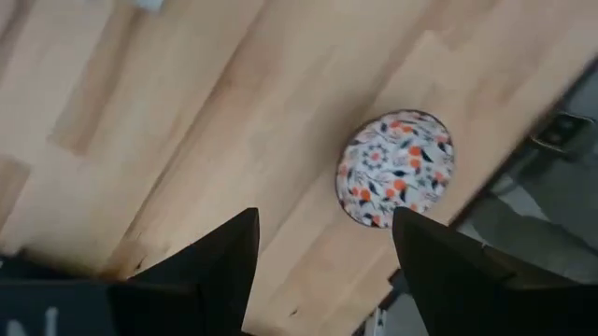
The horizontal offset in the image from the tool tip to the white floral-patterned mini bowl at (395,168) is 9 cm right.
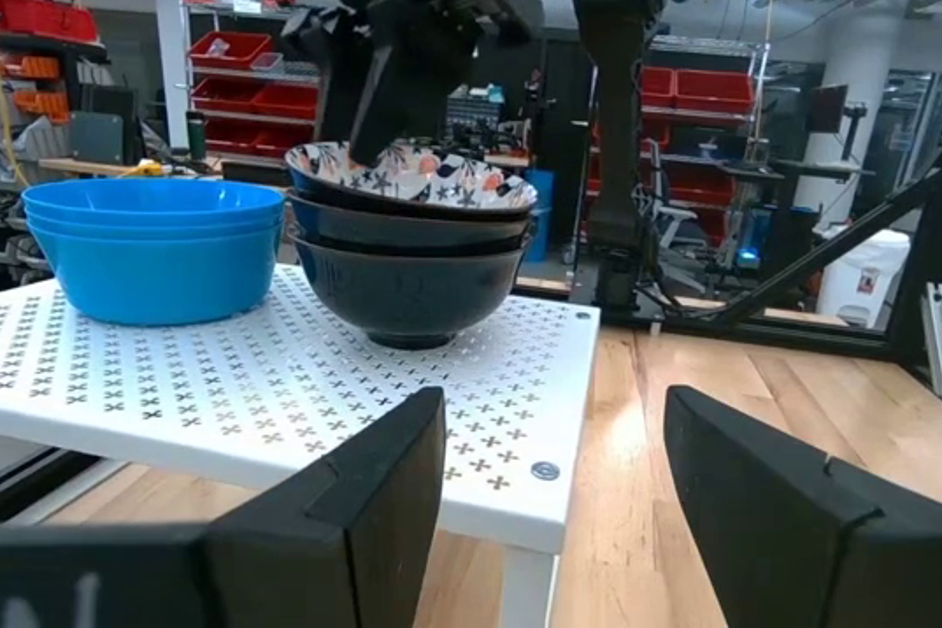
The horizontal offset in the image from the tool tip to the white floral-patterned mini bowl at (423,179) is 6 cm left.
